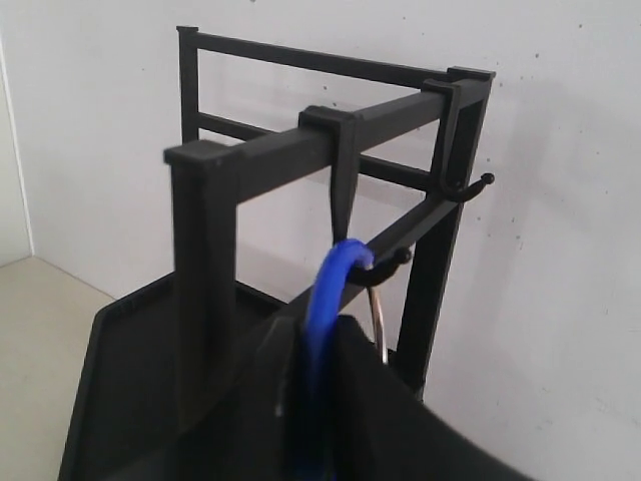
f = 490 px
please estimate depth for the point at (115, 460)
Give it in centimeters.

27.1 cm.

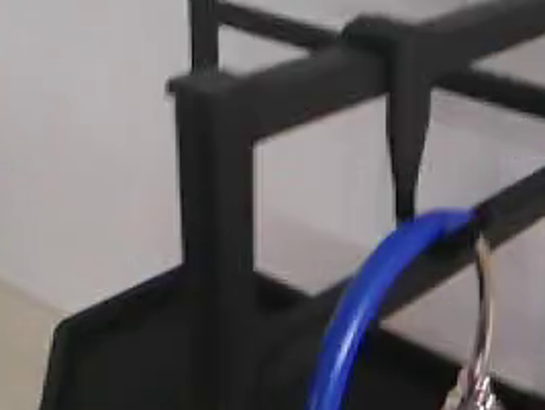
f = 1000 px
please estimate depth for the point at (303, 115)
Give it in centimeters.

19.7 cm.

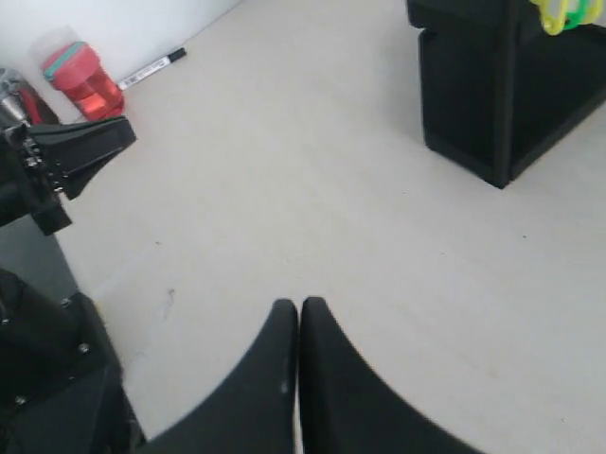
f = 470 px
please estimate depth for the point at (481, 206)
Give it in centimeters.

46.3 cm.

